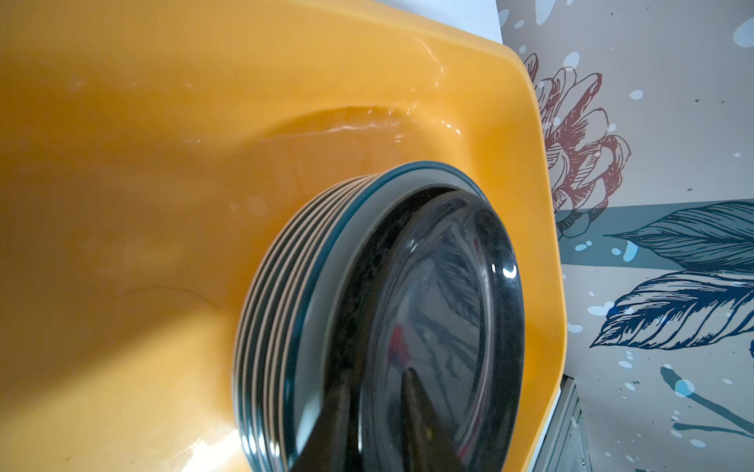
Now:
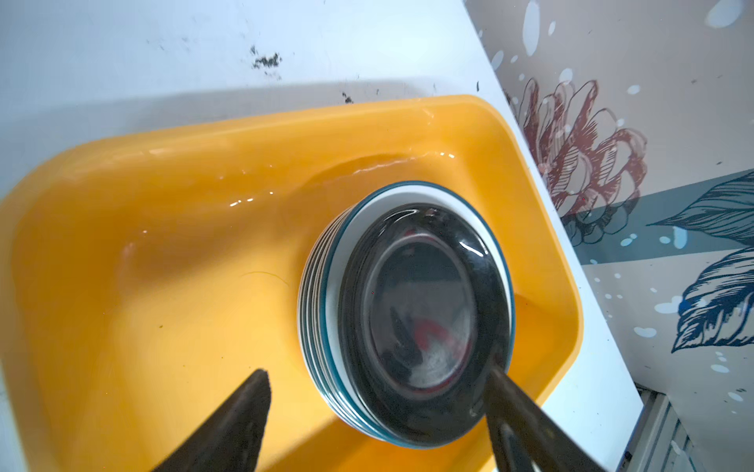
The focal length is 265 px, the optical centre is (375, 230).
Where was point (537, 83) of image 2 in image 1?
[537, 61]
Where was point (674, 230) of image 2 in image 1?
[627, 244]
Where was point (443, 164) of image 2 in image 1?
[445, 140]
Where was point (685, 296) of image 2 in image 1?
[616, 303]
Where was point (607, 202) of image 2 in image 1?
[574, 206]
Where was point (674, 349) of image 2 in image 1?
[592, 345]
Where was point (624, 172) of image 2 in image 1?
[600, 180]
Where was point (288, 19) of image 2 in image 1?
out of view
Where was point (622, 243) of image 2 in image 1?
[576, 248]
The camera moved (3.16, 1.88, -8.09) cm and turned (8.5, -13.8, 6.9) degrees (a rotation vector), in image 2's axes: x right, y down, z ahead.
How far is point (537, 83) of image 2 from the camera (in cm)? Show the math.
Match in image 1: (537, 61)
Lens distortion: small, but non-square pixels can throw off triangulation
Depth: about 42.4 cm
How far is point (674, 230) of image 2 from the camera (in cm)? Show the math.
Match in image 1: (627, 244)
Lens distortion: small
Corrected for the turn = (627, 244) rotated by (-8.5, 13.8, -6.9) degrees = (796, 249)
Disparity in x = 796 - 674 = 122 px
Pixels from centre = 796 - 375 = 421 px
Depth = (focal length * move right - pixels from centre * move ahead) / disparity = (265 * 3.16 - 421 * (-8.09)) / 122 = (837.4 - (-3405.89)) / 122 = 4243.29 / 122 = 34.8 cm
